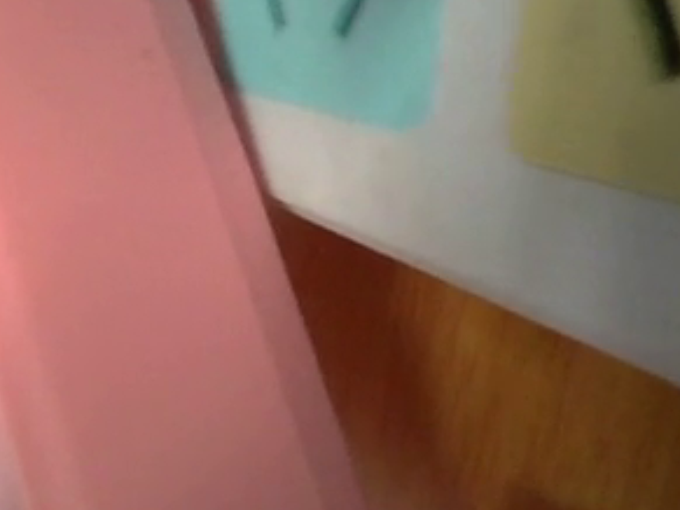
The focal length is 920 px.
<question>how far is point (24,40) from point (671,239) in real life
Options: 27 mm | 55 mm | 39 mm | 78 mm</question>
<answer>55 mm</answer>
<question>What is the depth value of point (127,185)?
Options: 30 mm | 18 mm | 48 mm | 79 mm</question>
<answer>79 mm</answer>
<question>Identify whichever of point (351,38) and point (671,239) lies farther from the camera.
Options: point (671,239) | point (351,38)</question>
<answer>point (351,38)</answer>
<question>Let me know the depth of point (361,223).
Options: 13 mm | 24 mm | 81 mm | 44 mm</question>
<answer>81 mm</answer>
